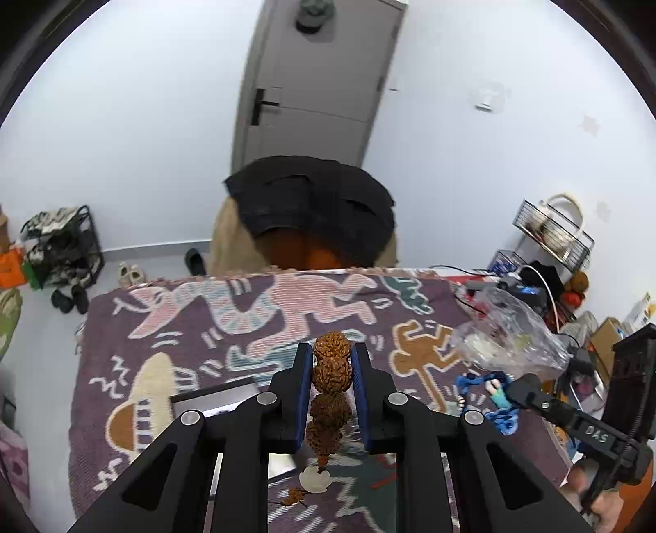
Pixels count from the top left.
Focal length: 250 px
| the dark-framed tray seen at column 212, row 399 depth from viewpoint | 247 millimeters |
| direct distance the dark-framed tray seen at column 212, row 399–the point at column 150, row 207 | 1575 millimeters |
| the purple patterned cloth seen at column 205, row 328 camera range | 357 millimeters |
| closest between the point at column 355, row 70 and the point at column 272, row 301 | the point at column 272, row 301 |
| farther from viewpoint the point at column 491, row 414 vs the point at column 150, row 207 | the point at column 150, row 207 |
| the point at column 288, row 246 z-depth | 687 millimeters |
